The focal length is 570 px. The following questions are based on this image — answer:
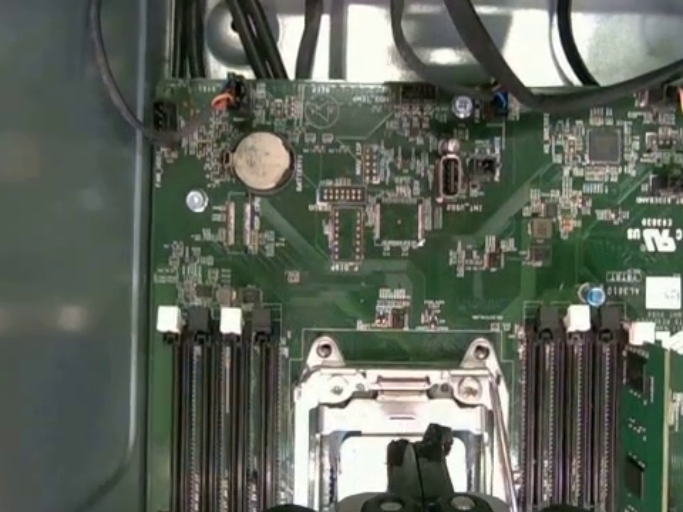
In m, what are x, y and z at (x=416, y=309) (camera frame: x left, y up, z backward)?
(-0.027, -0.019, -0.205)

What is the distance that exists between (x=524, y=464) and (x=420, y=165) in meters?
0.12

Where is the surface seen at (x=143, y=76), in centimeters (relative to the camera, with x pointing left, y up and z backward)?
(7.0, 6.4, -20.2)

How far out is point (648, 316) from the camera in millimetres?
200

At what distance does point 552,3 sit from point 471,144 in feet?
0.23

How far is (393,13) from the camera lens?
215 millimetres

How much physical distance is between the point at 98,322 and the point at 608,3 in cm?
21.9

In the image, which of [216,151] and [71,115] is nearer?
[71,115]

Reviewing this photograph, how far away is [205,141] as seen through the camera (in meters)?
0.21

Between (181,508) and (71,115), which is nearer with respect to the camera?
(71,115)

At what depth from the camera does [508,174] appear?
202 mm

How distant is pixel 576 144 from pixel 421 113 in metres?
0.06

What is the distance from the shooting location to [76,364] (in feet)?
0.55

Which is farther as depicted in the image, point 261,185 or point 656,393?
point 261,185

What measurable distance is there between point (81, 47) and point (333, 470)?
158mm

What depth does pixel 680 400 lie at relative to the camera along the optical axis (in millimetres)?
201

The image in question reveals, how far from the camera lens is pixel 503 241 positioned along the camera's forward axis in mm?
203

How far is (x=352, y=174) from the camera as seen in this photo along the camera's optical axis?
205 mm

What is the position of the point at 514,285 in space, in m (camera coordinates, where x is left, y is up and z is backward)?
(-0.063, -0.011, -0.203)

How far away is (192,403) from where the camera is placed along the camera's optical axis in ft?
0.68

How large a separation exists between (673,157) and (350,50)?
129mm
